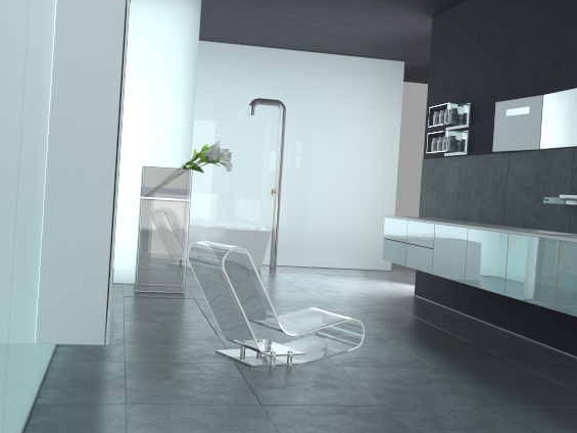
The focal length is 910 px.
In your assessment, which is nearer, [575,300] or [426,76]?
[575,300]

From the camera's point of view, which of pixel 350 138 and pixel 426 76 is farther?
pixel 426 76

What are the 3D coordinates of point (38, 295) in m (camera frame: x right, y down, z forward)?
(-1.38, 0.44, 5.11)

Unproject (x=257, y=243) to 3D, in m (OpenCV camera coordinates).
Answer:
(-0.49, 0.43, 14.56)

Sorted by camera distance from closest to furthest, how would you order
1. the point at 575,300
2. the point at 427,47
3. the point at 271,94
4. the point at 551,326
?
the point at 575,300, the point at 551,326, the point at 427,47, the point at 271,94

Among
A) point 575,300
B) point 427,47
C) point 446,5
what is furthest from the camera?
point 427,47

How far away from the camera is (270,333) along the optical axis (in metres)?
8.27

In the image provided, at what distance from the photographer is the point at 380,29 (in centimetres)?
1327

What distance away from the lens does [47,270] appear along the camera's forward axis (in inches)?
201

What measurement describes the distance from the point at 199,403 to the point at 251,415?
38cm

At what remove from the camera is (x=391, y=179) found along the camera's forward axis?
16147 millimetres

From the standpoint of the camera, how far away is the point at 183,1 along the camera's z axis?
1159cm

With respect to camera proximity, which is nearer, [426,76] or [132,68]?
[132,68]

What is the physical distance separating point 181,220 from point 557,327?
4712mm

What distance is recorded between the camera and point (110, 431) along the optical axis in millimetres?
4730

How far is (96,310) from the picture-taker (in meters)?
5.17

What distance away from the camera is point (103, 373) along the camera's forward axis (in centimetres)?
615

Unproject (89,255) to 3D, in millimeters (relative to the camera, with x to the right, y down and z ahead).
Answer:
(-1112, 219, 5154)

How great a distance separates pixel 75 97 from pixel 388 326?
4.93 metres

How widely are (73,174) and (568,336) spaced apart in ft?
16.0

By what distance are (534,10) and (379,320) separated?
11.7 ft

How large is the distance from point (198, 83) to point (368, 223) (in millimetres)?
3841

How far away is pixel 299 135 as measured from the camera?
15818 mm
